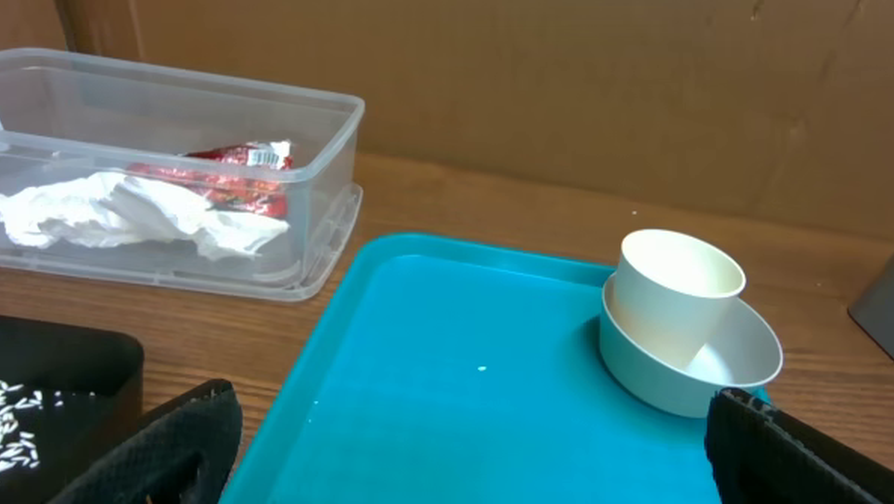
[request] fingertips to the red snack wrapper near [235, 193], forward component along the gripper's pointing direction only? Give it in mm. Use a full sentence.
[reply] Along the tool axis, the red snack wrapper near [235, 193] sits beyond the tool tip by 229 mm.
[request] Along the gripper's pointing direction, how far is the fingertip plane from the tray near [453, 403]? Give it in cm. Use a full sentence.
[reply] To be level with the tray near [453, 403], the gripper must still advance 15.3 cm.
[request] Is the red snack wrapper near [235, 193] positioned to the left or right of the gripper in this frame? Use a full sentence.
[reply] The red snack wrapper near [235, 193] is positioned to the gripper's left.
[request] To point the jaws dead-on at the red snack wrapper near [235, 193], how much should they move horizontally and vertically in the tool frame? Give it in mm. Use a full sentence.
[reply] In the tool frame, pointing the fingers straight at the red snack wrapper near [235, 193] calls for a shift of 158 mm to the left and 45 mm down.
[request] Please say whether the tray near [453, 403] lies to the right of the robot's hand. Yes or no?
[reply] No.
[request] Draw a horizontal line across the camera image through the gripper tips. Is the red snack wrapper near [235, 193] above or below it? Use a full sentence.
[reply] The red snack wrapper near [235, 193] appears above the gripper tips in the camera image.
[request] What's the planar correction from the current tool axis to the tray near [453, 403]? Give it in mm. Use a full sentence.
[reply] In gripper coordinates, pointing the fingers straight at the tray near [453, 403] calls for a shift of 14 mm to the left and 153 mm down.
